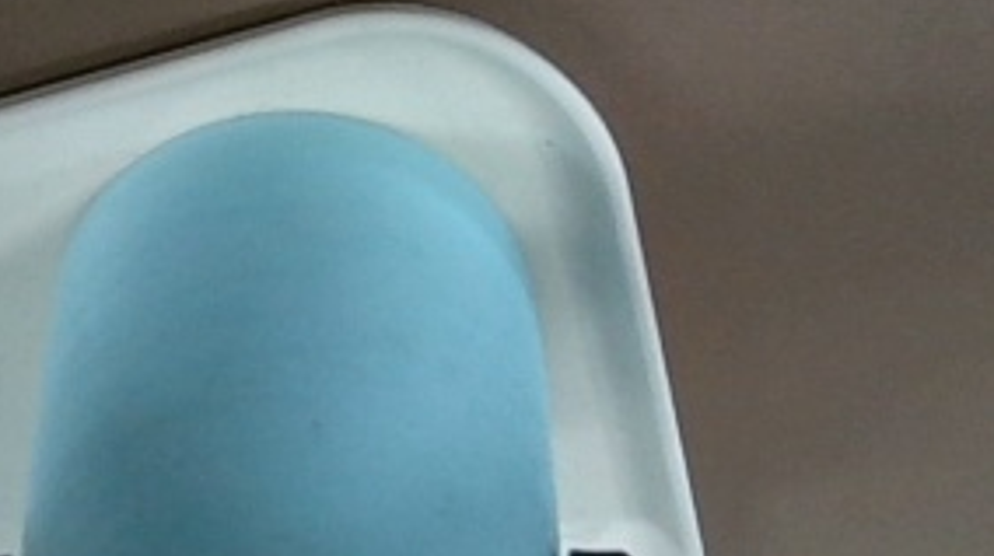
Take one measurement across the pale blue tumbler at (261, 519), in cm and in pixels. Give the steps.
Physical size ≈ 5.6 cm
Edge pixels: (29, 519), (554, 519)
Size in the image = 554 − 29 = 525 px
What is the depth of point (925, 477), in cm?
22.5
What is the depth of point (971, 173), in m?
0.202
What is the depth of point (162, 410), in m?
0.142
